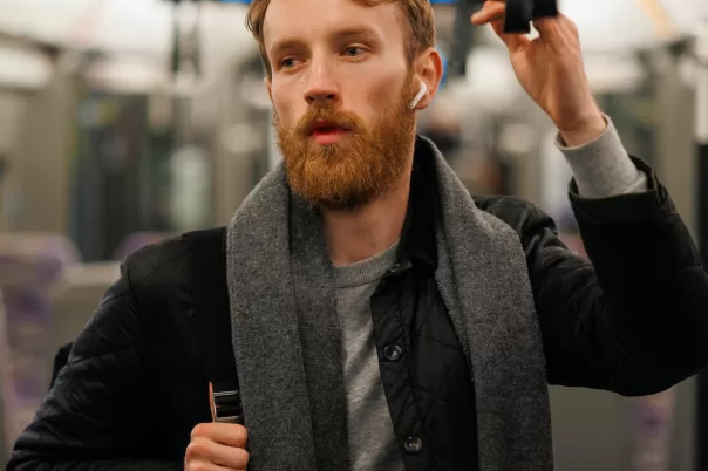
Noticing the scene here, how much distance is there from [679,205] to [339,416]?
5.72 metres

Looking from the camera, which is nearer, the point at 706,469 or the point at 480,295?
the point at 480,295

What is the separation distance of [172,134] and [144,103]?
1.16ft

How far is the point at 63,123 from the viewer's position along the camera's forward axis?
7751 millimetres

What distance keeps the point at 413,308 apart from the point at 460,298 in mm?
65

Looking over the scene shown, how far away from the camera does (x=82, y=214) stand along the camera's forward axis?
7887 millimetres

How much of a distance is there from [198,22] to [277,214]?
2243 mm

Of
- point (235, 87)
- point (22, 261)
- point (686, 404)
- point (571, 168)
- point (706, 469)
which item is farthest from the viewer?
point (235, 87)

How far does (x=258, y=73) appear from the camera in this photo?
854cm

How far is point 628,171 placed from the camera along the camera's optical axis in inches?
54.4

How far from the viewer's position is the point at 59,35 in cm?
691

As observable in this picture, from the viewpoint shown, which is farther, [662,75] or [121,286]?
[662,75]

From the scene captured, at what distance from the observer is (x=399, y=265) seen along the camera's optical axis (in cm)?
160

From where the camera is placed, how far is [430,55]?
170 centimetres

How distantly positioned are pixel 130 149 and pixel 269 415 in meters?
6.92

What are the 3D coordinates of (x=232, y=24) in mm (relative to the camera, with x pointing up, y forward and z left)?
(1498, 8409, 860)

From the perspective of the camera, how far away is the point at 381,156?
1568 millimetres

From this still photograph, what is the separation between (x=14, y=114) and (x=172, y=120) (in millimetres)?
1475

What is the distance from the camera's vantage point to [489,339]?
156 centimetres

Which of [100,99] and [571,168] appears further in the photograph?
[100,99]

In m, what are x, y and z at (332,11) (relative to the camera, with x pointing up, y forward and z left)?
(0.29, 1.56, 0.03)

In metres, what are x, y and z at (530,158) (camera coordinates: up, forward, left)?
(0.56, 8.70, -1.29)

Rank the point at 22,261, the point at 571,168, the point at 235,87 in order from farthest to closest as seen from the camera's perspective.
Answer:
1. the point at 235,87
2. the point at 22,261
3. the point at 571,168
